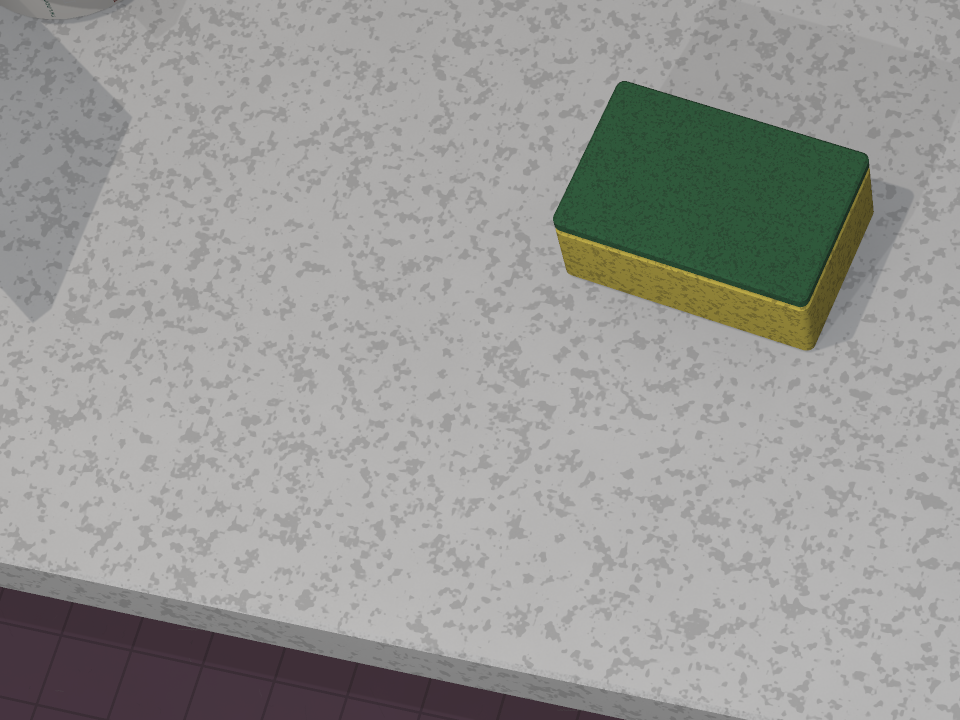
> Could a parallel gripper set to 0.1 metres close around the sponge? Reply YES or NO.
YES
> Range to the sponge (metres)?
1.21 metres
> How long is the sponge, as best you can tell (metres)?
0.10 metres
